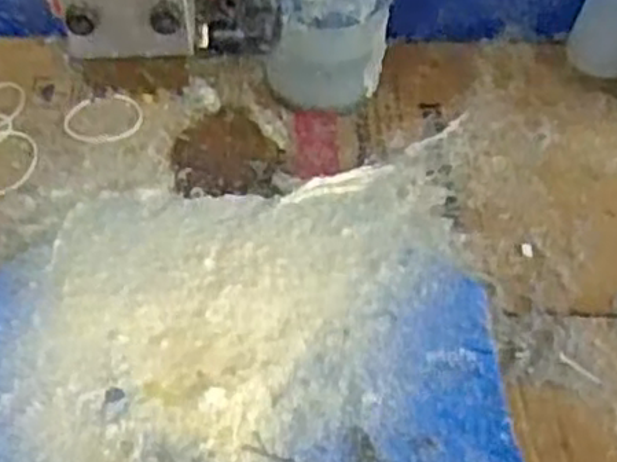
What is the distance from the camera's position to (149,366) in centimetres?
47.2

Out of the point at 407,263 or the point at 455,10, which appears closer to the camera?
the point at 407,263

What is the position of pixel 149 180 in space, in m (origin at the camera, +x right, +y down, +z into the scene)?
(-0.102, -0.032, 0.569)

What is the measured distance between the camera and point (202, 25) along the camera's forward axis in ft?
0.875

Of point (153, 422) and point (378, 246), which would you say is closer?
point (153, 422)

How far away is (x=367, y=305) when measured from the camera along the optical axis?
502mm

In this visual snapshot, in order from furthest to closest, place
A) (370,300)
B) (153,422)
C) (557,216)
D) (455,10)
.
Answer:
(455,10) > (557,216) > (370,300) > (153,422)

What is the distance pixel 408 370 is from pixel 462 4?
295 millimetres

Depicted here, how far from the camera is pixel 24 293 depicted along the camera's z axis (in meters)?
0.499

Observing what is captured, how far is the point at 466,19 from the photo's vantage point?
65.3 cm

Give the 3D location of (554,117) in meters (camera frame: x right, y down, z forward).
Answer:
(0.167, -0.077, 0.610)

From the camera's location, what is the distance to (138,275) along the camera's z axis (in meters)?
0.507

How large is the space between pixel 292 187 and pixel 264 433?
0.175 m

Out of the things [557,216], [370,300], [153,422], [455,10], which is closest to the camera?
[153,422]

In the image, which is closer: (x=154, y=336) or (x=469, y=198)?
(x=154, y=336)

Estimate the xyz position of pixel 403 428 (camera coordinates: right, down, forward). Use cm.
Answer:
(4.9, 10.2, 45.7)

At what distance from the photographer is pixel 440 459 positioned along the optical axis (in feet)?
1.465

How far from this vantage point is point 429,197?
1.858 ft

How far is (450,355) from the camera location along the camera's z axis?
0.484 meters

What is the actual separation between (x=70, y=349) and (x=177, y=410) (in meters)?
0.069

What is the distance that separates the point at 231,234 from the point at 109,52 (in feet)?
0.944

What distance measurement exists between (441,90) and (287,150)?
12.4 cm

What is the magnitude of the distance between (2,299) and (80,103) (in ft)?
0.562
